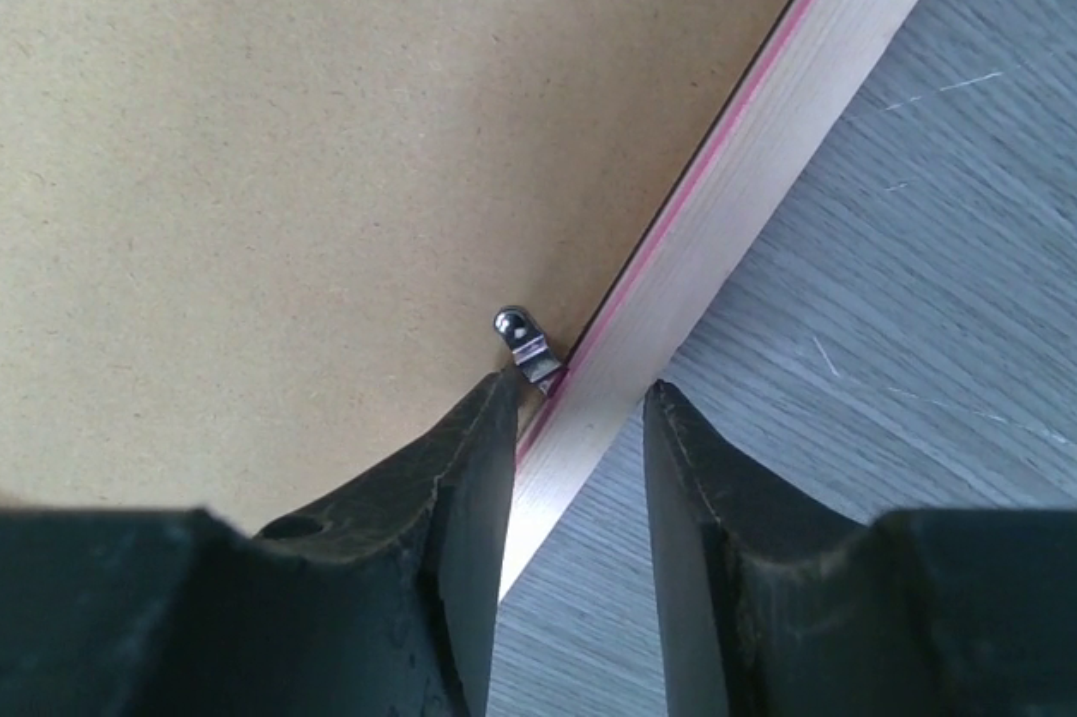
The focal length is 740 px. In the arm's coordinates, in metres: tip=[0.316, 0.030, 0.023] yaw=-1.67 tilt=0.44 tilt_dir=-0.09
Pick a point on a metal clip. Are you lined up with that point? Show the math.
Metal clip: pixel (522, 337)
Spot straight below the gripper: (577, 391)
Gap right in the picture ≈ -0.011 m
Gap up in the picture ≈ 0.011 m
Picture right, in the arm's axes = (cos(yaw), sin(yaw)) = (cos(-1.67), sin(-1.67)) = (-0.099, -0.995)
Picture up, in the arm's axes = (-sin(yaw), cos(yaw)) = (0.995, -0.099)
Move = gap right * picture right + gap up * picture up = -0.011 * (-0.099, -0.995) + 0.011 * (0.995, -0.099) = (0.012, 0.010) m
Target = tip + move = (0.316, 0.030) + (0.012, 0.010) = (0.328, 0.040) m
Distance to move = sqrt(0.012^2 + 0.010^2) = 0.016 m
Lined up (within 0.02 m)? 0.016 < 0.02, so yes
